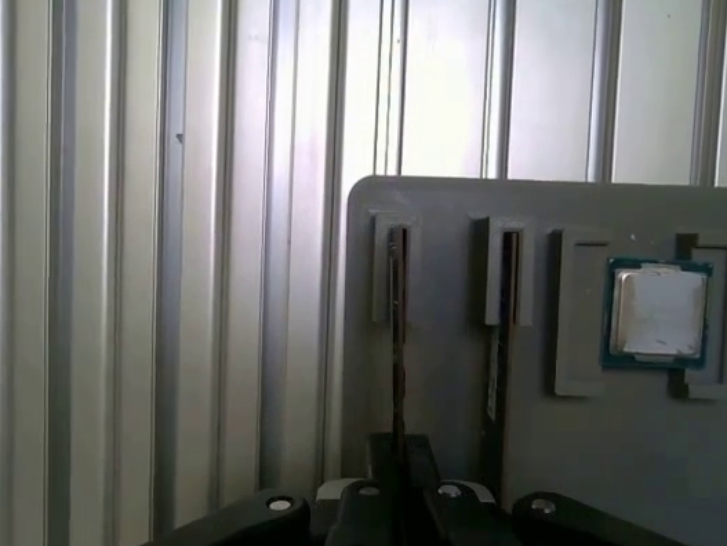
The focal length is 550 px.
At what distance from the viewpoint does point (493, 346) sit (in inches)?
7.48

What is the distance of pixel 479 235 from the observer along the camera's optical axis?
18.8cm

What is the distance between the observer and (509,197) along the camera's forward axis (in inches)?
7.66

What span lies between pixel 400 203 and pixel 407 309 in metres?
0.038

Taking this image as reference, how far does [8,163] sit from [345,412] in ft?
0.503

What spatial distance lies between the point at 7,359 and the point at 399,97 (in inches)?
6.87

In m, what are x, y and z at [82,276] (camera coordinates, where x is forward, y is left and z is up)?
(0.199, 0.104, -0.001)

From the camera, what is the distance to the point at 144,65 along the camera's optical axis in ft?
0.647

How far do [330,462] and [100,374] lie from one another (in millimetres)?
92

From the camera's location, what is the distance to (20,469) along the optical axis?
20.1 cm

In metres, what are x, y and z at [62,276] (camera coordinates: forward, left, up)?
(0.199, 0.111, -0.001)

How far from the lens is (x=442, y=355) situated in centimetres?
19.6

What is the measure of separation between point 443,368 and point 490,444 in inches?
1.21

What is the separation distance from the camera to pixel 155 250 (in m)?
0.199

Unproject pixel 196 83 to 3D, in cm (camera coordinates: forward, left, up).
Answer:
(19.8, 6.1, 6.9)

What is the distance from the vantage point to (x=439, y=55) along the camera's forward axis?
199mm

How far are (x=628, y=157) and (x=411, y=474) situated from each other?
0.144m

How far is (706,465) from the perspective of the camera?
7.87 inches
